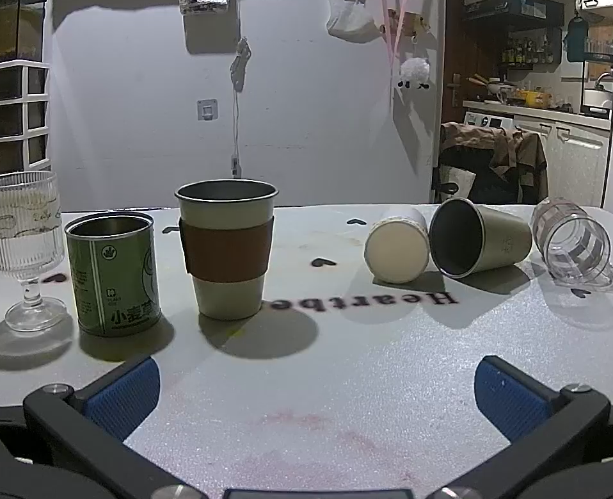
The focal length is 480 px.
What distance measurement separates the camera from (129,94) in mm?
1217

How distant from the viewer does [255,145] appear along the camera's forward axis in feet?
4.320

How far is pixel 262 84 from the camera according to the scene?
126.3cm

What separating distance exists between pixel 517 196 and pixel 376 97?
0.620 m

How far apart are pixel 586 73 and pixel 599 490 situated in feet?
8.753

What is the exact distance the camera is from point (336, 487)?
0.721 feet

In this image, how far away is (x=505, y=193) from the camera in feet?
4.970

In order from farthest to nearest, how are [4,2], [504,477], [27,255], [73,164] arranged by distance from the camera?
1. [73,164]
2. [4,2]
3. [27,255]
4. [504,477]

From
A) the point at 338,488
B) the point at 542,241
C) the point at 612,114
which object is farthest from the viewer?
the point at 612,114

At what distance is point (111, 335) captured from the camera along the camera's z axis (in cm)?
35.4

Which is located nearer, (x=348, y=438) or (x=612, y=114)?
(x=348, y=438)

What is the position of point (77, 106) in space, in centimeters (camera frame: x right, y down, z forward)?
(-65.1, -40.4, 120.1)

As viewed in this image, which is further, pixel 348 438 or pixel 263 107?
pixel 263 107

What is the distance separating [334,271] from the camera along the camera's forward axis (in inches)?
19.76

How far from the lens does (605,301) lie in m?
0.432

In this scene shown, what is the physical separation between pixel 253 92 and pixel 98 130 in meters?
0.455

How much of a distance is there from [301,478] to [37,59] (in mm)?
1299

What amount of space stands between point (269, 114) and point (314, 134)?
13.9 centimetres

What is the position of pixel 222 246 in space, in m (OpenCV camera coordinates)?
(-0.064, -0.002, 0.366)

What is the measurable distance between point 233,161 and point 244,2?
0.451m

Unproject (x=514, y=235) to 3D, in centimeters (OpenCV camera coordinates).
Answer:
(22.5, -1.5, 48.3)

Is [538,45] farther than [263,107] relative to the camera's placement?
Yes

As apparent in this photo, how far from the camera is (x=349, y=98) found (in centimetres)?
130.4
